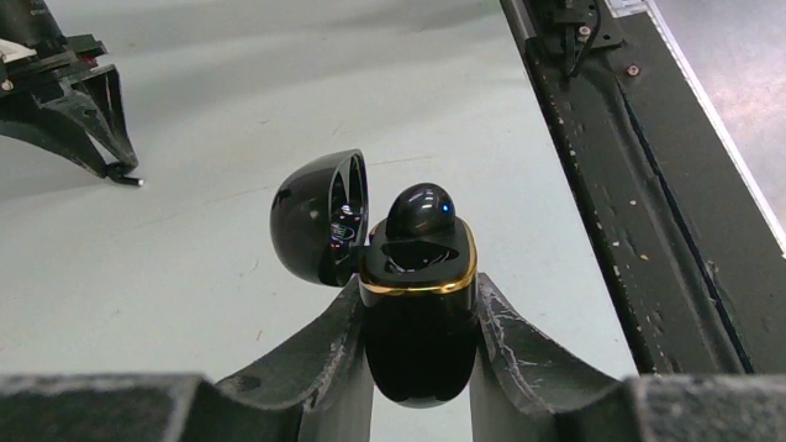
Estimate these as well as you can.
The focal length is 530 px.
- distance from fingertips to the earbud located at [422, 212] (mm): 53
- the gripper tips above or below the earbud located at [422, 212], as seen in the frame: below
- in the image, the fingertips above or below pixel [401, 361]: above
